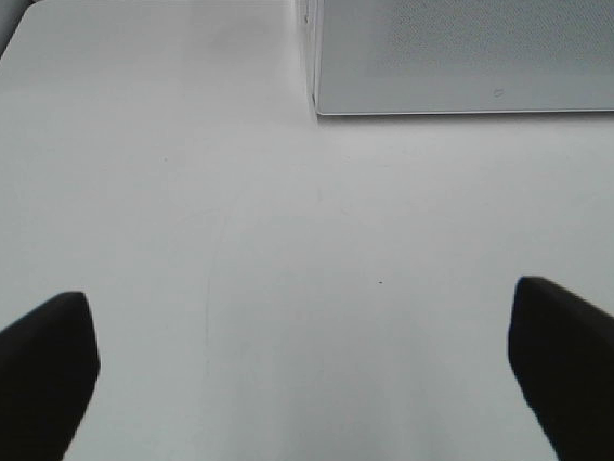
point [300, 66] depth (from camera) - 59.3 centimeters
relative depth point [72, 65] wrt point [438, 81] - 8.2 centimeters
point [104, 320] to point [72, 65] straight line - 33.1 centimeters
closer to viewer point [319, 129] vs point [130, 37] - point [319, 129]
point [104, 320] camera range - 39.4 centimeters
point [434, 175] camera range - 49.1 centimeters
